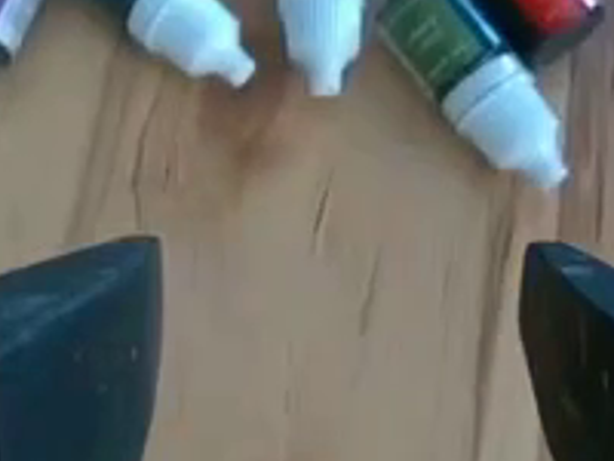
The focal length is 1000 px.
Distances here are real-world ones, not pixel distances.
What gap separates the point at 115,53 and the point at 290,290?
62mm

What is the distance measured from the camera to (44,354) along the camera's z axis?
0.074 m

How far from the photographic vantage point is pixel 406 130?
20.3cm

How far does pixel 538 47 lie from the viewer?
0.195m

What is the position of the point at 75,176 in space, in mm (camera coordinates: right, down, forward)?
(-47, -11, 198)

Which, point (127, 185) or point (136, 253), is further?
point (127, 185)

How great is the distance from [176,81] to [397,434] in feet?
0.270

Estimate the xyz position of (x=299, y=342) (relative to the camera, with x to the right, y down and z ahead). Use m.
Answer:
(-0.002, 0.021, 0.190)

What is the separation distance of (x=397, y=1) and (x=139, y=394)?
0.123 m

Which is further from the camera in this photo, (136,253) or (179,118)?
(179,118)

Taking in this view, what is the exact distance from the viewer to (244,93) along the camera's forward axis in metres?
0.204

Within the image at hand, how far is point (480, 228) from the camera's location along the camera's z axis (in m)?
0.197

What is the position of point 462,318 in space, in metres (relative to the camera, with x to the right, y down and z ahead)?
(0.029, 0.016, 0.193)

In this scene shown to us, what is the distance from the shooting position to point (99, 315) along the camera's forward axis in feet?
0.279

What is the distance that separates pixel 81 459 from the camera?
0.253ft

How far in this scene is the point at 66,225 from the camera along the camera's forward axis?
0.195 meters

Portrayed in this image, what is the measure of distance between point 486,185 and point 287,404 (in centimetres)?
5.8

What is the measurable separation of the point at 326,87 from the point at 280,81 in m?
0.013

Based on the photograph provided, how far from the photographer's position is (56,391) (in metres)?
0.073

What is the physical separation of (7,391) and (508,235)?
143mm
